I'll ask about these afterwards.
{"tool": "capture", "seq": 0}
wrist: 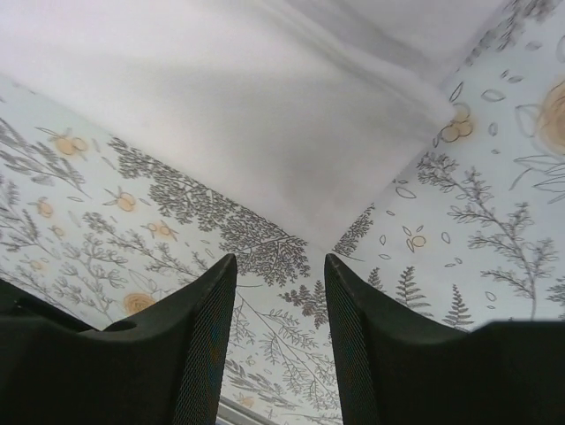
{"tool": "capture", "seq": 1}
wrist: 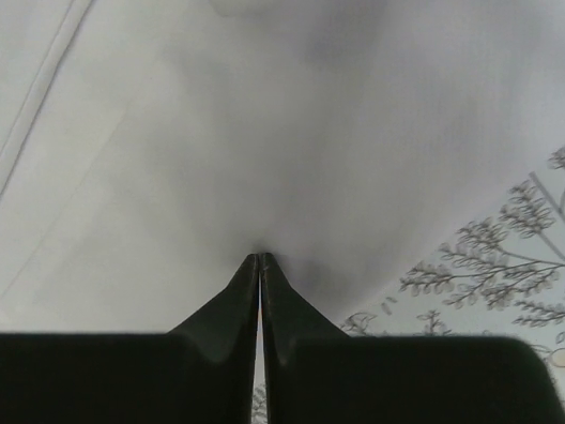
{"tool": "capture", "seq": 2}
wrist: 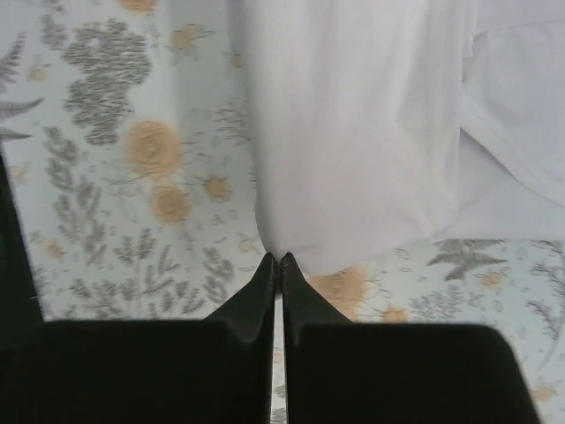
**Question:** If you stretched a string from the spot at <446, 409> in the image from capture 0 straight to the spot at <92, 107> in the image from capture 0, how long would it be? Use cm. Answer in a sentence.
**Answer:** They're about 20.8 centimetres apart.

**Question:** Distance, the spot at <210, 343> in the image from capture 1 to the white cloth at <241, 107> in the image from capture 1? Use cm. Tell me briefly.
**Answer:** About 7.7 centimetres.

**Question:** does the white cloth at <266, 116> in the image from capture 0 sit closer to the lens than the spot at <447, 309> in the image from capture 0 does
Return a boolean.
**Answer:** True

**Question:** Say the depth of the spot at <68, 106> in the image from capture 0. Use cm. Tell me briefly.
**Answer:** 19.1 centimetres.

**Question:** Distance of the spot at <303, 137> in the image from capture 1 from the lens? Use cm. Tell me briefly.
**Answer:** Roughly 12.9 centimetres.

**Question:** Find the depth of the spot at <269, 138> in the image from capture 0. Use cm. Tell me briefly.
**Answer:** 17.8 centimetres, roughly.

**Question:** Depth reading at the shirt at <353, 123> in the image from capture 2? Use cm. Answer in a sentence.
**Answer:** It's 23.3 centimetres away.

